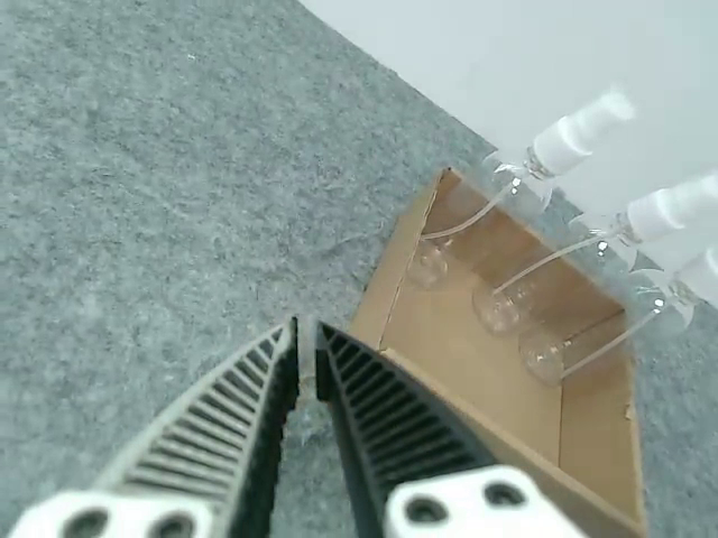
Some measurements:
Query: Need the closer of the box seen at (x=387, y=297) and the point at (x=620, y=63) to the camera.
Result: the box seen at (x=387, y=297)
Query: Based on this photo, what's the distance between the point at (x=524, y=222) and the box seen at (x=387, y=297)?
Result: 129 mm
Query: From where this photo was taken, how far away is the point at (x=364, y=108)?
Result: 401 mm
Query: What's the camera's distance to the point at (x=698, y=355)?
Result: 480 mm
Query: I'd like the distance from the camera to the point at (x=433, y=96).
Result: 466 mm
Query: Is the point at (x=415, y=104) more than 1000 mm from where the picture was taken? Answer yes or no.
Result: no
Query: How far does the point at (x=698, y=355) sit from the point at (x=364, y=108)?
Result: 388 mm
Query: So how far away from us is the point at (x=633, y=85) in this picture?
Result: 425 mm
